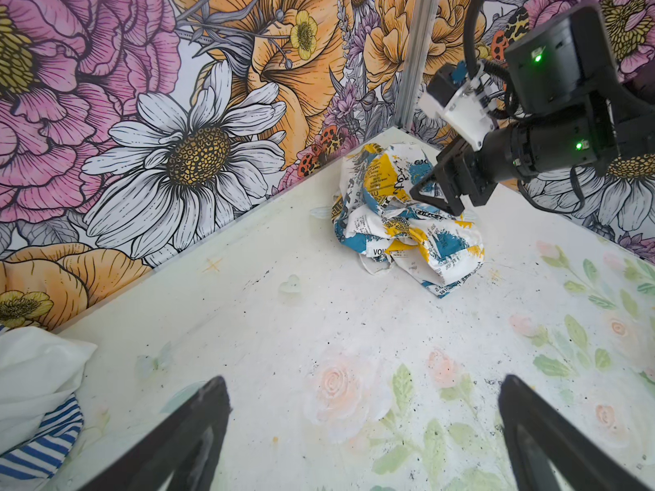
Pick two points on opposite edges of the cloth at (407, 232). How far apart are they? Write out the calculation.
Real size ~ 28.7 cm
Opposite edges: (353, 156), (449, 292)
Size in the image = sqrt((449 - 353)**2 + (292 - 156)**2) = 166 px
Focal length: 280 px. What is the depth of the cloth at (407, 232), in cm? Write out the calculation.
Distance from the camera = focal length * real size / size in the image = 280 * 28.7 / 166 = 48.4 cm
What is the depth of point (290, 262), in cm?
47.8
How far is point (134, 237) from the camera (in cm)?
41.9
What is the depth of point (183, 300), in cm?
42.0
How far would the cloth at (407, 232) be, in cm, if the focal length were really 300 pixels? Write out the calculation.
Distance from the camera = focal length * real size / size in the image = 300 * 28.7 / 166 = 51.9 cm
